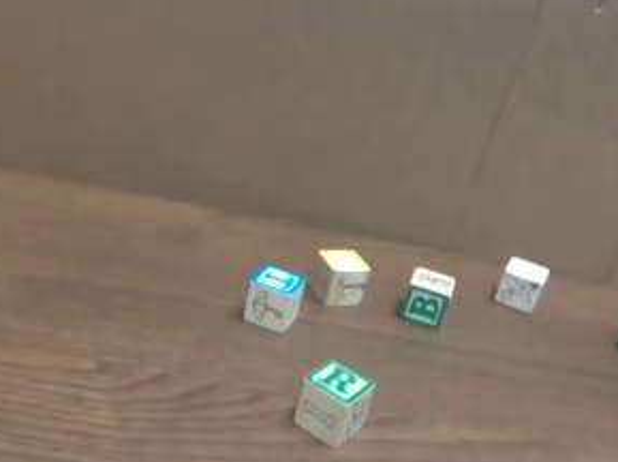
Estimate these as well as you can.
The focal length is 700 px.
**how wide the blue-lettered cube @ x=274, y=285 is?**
35 mm

